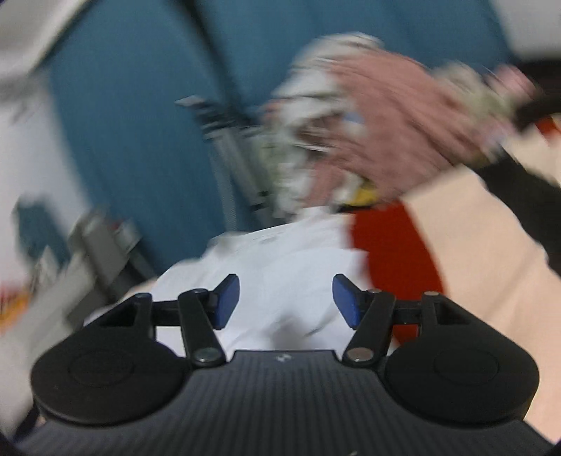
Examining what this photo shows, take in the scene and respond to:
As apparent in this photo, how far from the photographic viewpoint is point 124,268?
4.126 ft

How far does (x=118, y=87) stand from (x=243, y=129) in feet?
2.952

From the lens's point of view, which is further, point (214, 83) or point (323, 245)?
point (214, 83)

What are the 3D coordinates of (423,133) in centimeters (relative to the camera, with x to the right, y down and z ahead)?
(42.4, -26.1, 69.8)

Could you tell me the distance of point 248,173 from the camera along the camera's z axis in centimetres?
117.6

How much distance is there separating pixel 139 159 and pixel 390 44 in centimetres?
159.1

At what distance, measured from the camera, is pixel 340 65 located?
0.788 m

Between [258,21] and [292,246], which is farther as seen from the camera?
[258,21]

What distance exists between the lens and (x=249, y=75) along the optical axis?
1.191 metres

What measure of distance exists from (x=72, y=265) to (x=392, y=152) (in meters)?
1.534

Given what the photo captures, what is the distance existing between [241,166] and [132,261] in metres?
0.867

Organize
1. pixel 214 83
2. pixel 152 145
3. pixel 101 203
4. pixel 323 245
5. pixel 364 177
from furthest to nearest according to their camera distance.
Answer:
pixel 101 203 > pixel 152 145 > pixel 214 83 > pixel 364 177 > pixel 323 245

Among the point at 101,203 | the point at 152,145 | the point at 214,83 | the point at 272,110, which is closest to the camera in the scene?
the point at 272,110

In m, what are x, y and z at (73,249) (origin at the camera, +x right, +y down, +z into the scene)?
(-1.411, 0.214, 1.296)

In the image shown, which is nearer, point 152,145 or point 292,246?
point 292,246

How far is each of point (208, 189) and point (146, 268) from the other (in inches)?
29.72

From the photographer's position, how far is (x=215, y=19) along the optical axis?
3.492 ft

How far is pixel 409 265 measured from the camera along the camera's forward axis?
252mm

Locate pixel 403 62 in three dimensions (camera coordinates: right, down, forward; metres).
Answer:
(0.440, -0.581, 0.778)

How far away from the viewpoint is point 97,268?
959mm

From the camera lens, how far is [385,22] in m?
1.009

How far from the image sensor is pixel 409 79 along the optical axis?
0.720 meters

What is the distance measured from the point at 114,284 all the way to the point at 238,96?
115.1 cm
